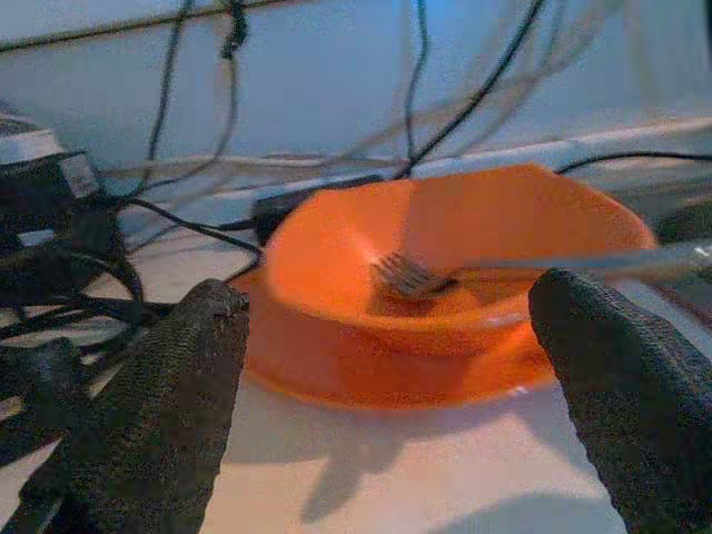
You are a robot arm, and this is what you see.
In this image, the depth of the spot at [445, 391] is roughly 195 mm.
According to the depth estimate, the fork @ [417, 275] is 289 mm from the camera.
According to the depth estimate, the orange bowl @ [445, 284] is 271 mm from the camera.
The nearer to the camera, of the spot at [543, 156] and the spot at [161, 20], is the spot at [161, 20].
